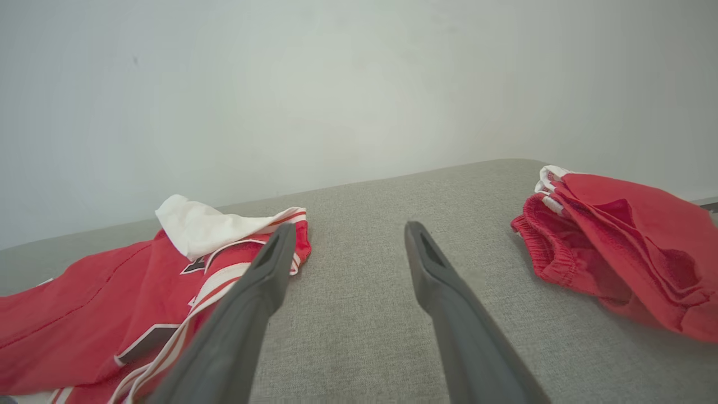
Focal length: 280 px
Depth-wise, of the surface at <513, 44> and the garment at pixel <84, 314>, the nearer is the garment at pixel <84, 314>.
The distance from the surface at <376, 253> to the garment at pixel <84, 314> is 26 centimetres.
The depth of the surface at <376, 253> is 27 centimetres.
The camera sees the surface at <76, 27> at a depth of 45 centimetres.
Looking at the surface at <198, 352> and the surface at <84, 33>, the one further back is the surface at <84, 33>.
The camera sees the surface at <155, 120> at a depth of 53 centimetres.
The surface at <519, 287> sits 22 centimetres from the camera.
The surface at <198, 352> lies at a distance from the surface at <513, 44> of about 66 centimetres.
